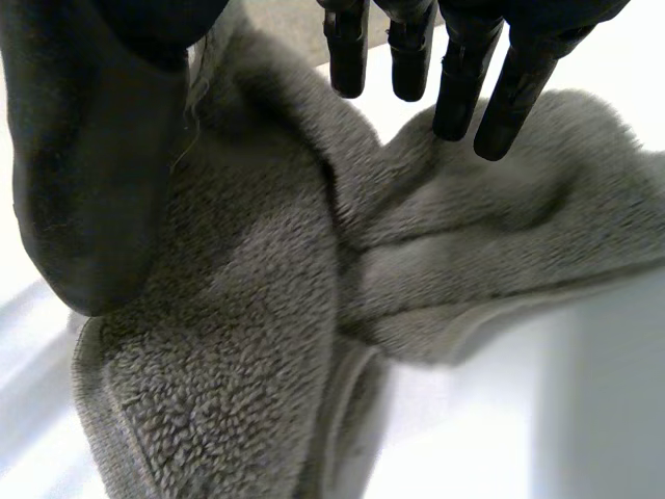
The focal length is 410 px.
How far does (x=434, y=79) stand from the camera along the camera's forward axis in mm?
458

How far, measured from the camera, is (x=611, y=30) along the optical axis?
1.193 ft

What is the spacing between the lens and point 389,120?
0.42m

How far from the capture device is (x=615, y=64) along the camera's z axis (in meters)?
0.32

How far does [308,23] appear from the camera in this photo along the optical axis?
77.7 centimetres
